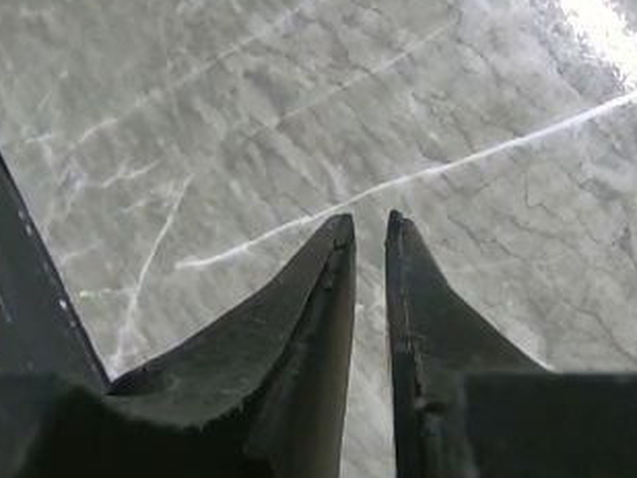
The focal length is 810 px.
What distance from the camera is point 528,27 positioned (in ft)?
0.755

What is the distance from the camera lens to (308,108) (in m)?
0.306

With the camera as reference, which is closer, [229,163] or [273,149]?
[273,149]

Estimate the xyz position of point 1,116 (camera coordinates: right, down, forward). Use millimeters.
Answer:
(-190, -75, 502)

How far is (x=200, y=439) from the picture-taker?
0.063 m

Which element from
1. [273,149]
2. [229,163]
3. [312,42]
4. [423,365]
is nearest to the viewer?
[423,365]

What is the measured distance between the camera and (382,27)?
0.889ft

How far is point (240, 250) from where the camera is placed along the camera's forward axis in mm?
354

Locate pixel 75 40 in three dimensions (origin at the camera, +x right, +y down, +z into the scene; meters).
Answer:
(-0.125, -0.103, 0.421)

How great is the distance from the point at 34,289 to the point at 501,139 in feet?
1.135

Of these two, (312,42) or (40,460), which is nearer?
(40,460)

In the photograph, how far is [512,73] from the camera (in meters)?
0.238

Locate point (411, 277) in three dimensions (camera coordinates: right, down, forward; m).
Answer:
(0.013, 0.005, 0.110)

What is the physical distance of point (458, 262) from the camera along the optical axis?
26.9 centimetres

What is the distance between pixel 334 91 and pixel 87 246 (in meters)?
0.212

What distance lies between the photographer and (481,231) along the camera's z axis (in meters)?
0.259

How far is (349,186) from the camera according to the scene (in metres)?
0.298

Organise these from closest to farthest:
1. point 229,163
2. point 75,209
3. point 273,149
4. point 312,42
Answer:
point 312,42 → point 273,149 → point 229,163 → point 75,209

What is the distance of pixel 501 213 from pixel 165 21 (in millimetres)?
189

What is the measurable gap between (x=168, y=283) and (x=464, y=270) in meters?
0.179

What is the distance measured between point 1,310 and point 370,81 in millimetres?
349

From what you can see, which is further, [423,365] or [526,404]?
[423,365]

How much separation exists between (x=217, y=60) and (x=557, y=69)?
161 mm
